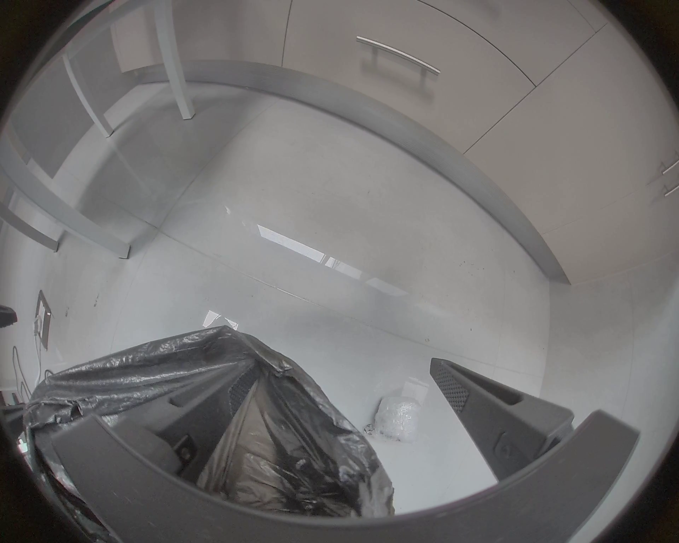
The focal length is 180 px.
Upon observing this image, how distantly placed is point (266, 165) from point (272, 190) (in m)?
0.062

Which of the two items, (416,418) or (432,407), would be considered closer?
(416,418)

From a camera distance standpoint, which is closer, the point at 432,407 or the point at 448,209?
the point at 432,407

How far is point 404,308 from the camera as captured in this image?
31.1 cm

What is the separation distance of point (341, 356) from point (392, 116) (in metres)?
0.500

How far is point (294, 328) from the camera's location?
25.6 centimetres

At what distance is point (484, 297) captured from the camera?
0.377 meters

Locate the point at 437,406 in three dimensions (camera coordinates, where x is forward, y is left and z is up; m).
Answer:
(0.290, -0.198, -0.273)

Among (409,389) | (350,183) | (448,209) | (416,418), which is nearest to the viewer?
(416,418)

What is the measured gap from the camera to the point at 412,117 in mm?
296

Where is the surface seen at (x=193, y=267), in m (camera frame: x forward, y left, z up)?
(0.232, 0.222, 0.007)

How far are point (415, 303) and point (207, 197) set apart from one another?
1.365 feet

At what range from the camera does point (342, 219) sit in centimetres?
31.6

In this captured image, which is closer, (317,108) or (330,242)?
(330,242)

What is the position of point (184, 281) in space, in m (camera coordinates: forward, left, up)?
(0.223, 0.234, -0.015)

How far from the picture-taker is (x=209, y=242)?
9.70 inches

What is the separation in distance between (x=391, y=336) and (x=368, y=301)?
2.88 inches

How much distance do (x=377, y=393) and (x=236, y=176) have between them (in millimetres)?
453

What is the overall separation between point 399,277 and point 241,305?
0.266m

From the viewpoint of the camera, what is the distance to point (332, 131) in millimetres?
365

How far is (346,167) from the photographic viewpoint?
347mm

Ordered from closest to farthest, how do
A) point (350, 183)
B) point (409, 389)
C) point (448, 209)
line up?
point (409, 389) → point (350, 183) → point (448, 209)

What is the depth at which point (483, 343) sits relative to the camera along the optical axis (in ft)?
1.148
